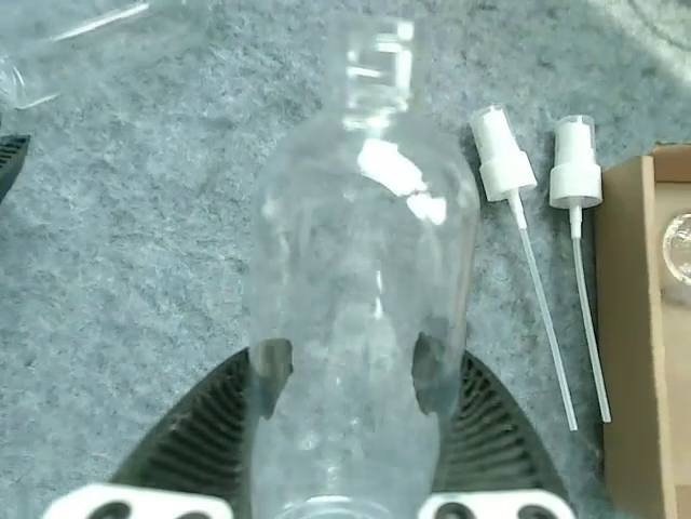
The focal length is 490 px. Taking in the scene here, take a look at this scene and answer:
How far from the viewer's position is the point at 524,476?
9.3cm

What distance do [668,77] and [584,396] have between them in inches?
6.62

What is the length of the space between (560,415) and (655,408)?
4.7 cm

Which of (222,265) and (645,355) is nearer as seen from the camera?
(645,355)

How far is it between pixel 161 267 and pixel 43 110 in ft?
0.299

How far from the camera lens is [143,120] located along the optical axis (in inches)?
9.00

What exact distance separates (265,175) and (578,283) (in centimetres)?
15.3

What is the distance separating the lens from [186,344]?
221mm

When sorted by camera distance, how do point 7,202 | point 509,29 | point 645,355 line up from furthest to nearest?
point 509,29 > point 7,202 > point 645,355

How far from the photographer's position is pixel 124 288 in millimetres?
221

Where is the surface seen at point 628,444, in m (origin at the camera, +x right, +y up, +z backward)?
(0.116, -0.079, -0.208)

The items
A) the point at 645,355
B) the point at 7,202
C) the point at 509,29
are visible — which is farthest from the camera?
the point at 509,29

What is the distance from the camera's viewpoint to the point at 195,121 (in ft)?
0.756

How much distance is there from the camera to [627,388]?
21.0 cm

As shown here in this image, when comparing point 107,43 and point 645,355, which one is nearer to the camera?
point 645,355

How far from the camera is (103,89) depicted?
22.8cm

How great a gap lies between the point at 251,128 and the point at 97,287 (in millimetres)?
101

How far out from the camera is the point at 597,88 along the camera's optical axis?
24.7 centimetres

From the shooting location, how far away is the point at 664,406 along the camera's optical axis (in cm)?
19.2

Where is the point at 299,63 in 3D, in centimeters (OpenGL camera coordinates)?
(-2.8, 9.5, -23.7)

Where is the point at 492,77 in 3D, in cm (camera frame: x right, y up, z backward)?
(6.7, 9.1, -24.4)

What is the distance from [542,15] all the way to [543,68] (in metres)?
0.028
